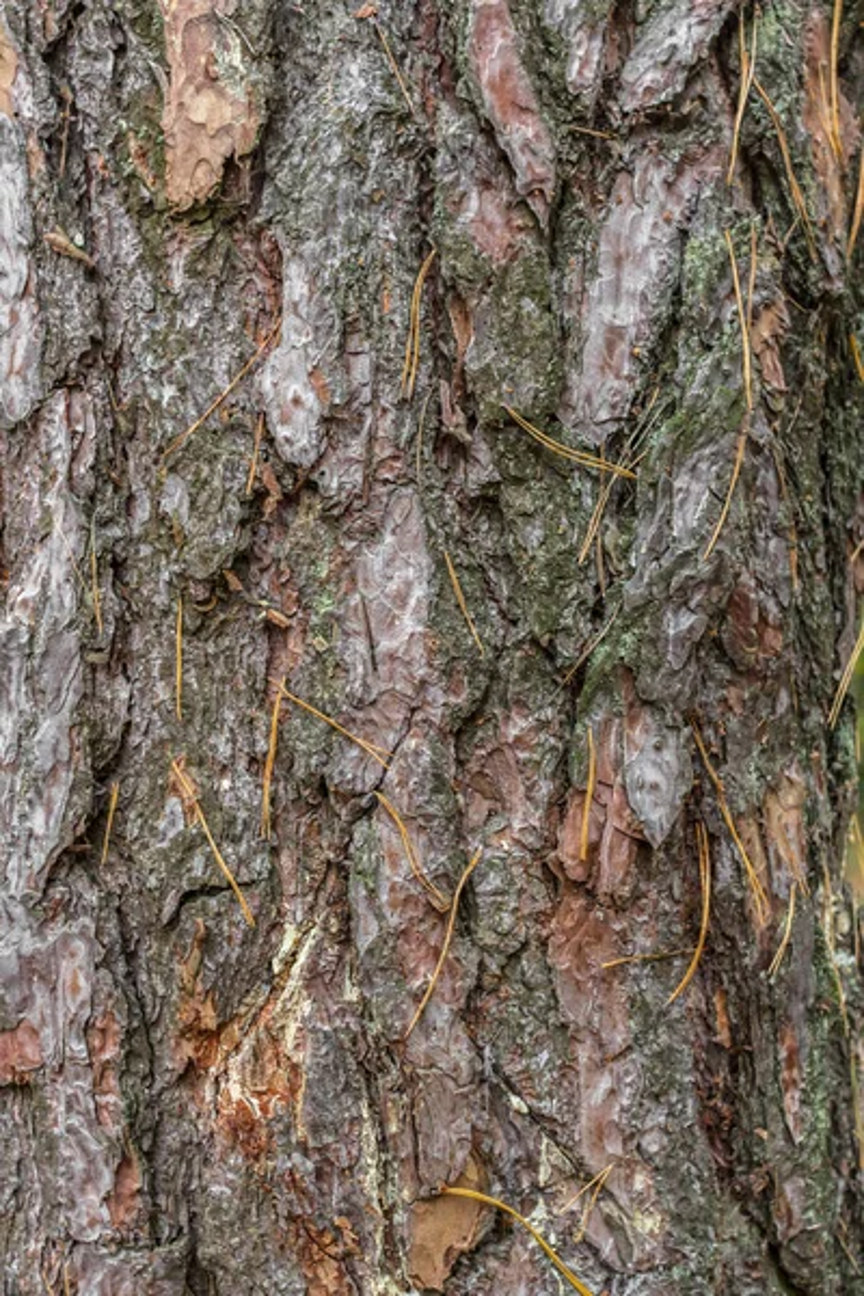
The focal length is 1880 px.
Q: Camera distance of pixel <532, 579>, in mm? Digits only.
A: 453
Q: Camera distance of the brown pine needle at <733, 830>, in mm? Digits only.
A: 458
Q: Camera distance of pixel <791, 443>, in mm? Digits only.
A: 469
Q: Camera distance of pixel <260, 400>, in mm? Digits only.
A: 455
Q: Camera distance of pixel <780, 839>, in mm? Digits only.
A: 468
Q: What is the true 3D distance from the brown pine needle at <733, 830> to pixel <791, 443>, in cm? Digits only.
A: 9.8
